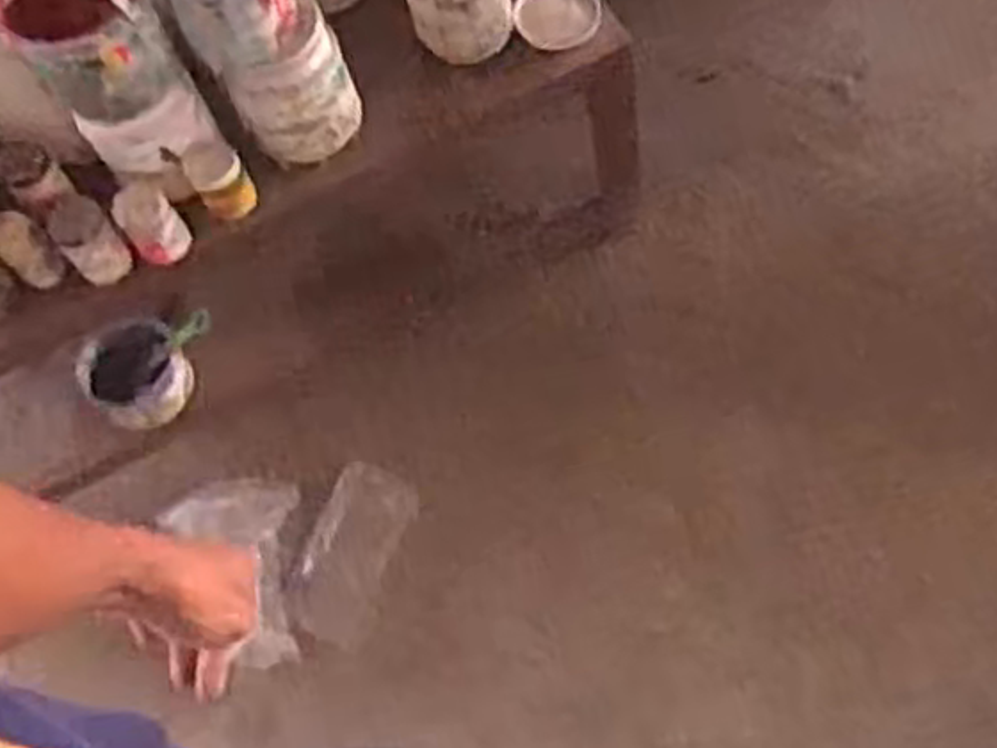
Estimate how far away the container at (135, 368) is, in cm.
140.5
